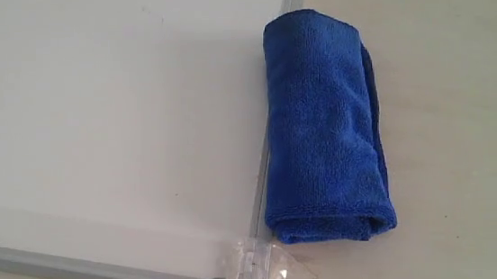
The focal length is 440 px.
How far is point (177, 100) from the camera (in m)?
0.33
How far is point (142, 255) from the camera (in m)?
0.29
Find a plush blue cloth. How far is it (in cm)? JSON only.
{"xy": [328, 190], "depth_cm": 25.0}
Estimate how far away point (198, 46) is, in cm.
35.2
